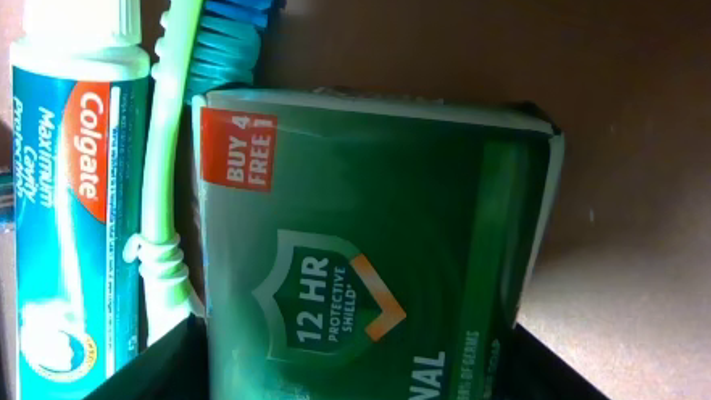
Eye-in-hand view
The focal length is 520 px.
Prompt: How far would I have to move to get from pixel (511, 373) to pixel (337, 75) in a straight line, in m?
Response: ~0.058 m

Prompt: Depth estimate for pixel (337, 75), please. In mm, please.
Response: ~95 mm

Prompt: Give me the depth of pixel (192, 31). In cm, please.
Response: ~8.6 cm

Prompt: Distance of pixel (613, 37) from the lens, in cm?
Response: ~8.9 cm

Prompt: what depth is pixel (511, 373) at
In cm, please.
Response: ~8.3 cm

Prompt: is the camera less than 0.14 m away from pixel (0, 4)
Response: yep

